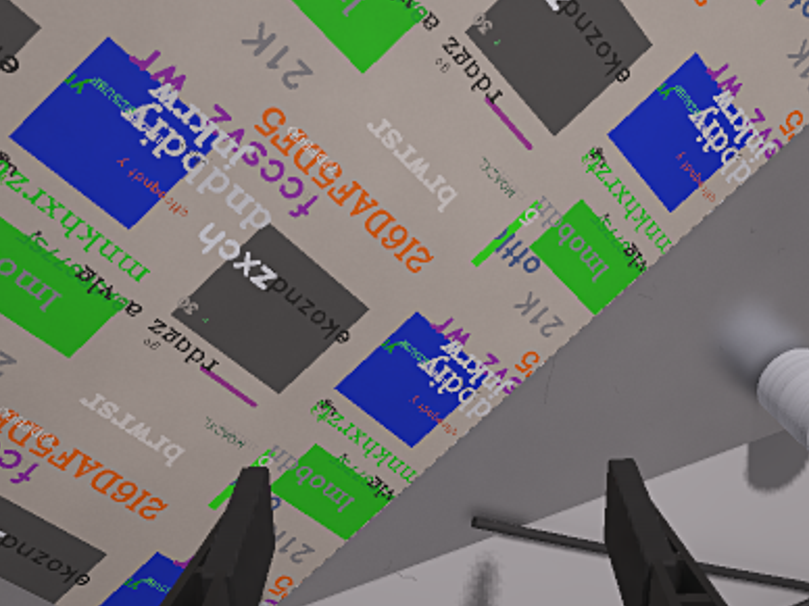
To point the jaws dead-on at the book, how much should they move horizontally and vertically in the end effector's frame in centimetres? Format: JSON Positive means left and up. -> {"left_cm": 3.4, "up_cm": 6.2}
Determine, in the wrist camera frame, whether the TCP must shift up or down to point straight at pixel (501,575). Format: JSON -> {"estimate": "down"}
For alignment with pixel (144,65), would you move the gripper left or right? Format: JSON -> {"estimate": "left"}
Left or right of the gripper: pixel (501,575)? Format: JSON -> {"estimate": "right"}
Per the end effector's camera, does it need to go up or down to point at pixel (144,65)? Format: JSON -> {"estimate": "up"}
